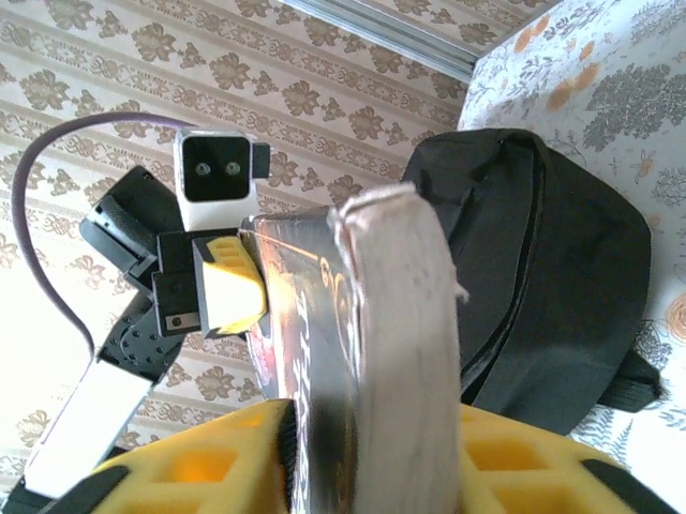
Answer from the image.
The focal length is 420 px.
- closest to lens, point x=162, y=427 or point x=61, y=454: Point x=61, y=454.
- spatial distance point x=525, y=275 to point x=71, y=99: 77.2 centimeters.
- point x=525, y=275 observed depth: 29.5 centimeters.
